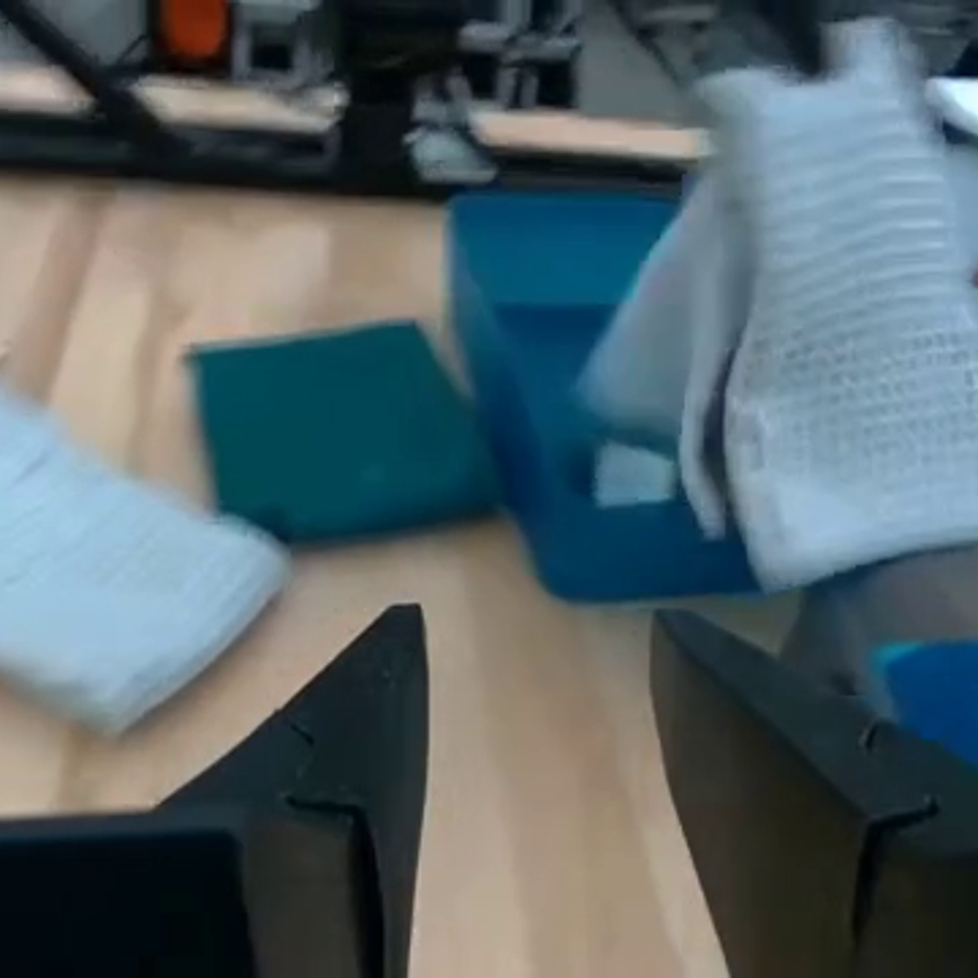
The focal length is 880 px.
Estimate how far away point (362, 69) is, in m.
0.57
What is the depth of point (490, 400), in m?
0.43
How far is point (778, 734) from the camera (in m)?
0.07
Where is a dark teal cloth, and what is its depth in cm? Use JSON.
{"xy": [346, 449], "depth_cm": 39.7}
